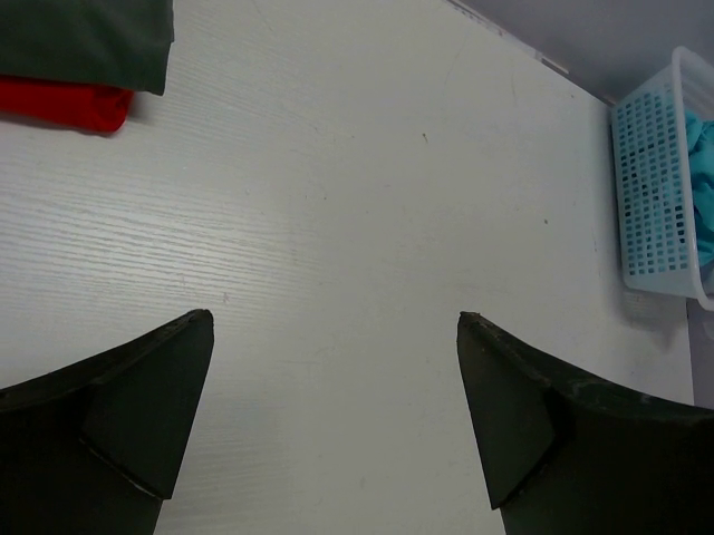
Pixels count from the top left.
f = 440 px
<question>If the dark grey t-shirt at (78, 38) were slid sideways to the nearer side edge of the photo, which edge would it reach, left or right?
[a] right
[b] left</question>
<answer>[b]</answer>
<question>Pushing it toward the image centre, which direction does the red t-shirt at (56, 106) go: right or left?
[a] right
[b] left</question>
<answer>[a]</answer>
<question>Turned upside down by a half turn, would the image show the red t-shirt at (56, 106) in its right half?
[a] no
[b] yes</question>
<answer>[b]</answer>
